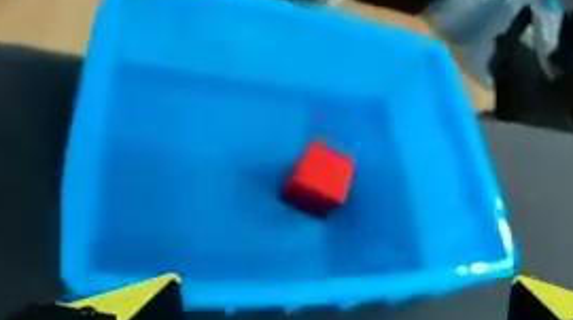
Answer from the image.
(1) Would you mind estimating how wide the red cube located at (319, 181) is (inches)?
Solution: 1.3 inches.
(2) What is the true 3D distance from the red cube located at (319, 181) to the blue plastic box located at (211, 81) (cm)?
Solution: 10.0 centimetres.
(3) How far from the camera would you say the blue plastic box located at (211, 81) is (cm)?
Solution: 28.2 centimetres.
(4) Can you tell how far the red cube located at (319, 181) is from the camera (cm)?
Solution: 24.8 centimetres.
